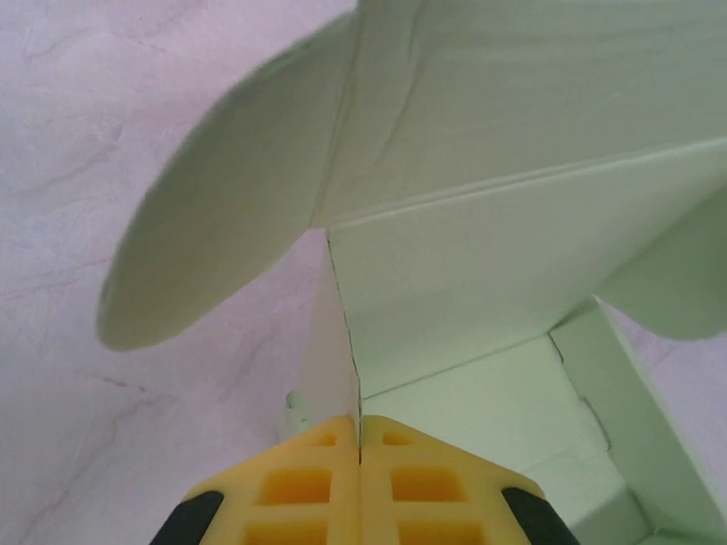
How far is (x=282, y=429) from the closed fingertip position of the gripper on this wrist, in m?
0.107

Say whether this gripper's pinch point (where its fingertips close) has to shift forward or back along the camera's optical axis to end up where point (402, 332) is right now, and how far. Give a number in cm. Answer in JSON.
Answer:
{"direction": "forward", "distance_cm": 6.4}

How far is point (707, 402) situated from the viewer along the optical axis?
0.242 m

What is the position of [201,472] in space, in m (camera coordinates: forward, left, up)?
(0.176, 0.062, -0.079)

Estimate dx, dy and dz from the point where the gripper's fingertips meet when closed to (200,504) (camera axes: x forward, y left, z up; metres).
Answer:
(-0.033, 0.022, 0.004)

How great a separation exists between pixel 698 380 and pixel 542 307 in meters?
0.132

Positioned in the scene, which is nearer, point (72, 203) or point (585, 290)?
point (585, 290)

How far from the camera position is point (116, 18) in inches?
10.88

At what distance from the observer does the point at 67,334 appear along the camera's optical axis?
188 mm

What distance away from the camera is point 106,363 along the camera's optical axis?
0.186 metres

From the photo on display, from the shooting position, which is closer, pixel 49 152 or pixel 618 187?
pixel 618 187

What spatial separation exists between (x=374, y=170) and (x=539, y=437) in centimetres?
18.2

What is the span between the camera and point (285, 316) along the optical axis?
0.213 m

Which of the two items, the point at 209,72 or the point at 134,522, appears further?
the point at 209,72

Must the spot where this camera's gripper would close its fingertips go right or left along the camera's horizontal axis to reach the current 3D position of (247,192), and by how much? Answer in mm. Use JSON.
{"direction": "left", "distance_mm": 19}

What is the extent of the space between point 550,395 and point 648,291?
0.247 feet

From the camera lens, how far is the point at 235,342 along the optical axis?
0.202 m

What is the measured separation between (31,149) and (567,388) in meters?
0.298

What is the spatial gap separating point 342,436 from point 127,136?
225mm

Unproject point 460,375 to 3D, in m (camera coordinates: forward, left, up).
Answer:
(0.218, -0.051, -0.049)

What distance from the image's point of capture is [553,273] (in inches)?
6.39

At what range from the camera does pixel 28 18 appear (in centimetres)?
26.1

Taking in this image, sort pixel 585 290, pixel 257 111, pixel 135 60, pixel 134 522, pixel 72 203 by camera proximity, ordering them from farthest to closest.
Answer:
1. pixel 135 60
2. pixel 72 203
3. pixel 585 290
4. pixel 134 522
5. pixel 257 111

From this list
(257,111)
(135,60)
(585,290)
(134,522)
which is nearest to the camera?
(257,111)

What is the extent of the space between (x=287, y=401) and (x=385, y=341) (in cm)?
6.2

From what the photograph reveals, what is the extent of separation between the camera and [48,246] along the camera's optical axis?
0.667ft

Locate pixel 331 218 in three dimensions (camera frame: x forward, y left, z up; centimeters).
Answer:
(8.9, 0.5, 1.1)
